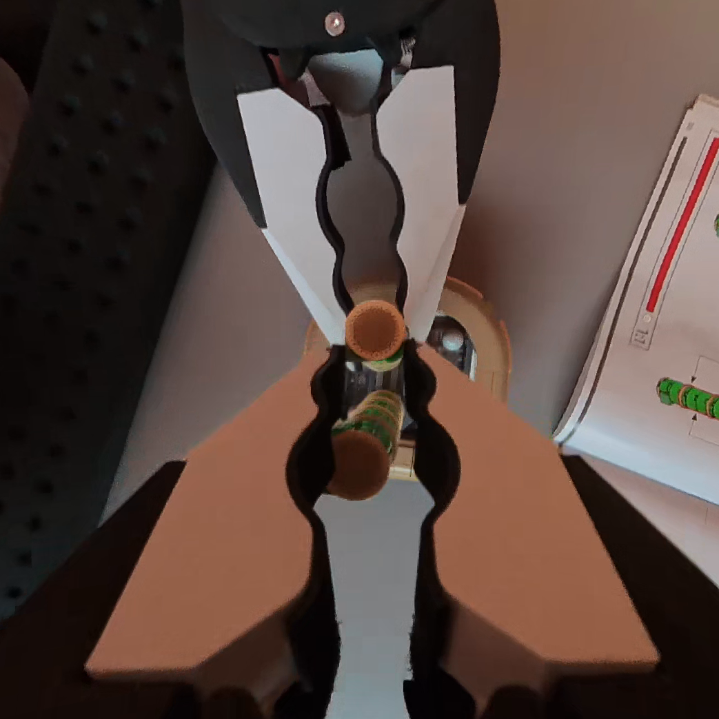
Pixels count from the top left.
In terms of distance to the camera, between pixel (504, 31) and pixel (39, 651) the larger belongs to pixel (504, 31).
Pixel (183, 109) has a depth from the camera of 29.6 centimeters.
Pixel (661, 669) sits 5.9 centimeters from the camera.
The real-world distance between pixel (183, 109) and pixel (301, 703) is approximately 33.0 centimeters.
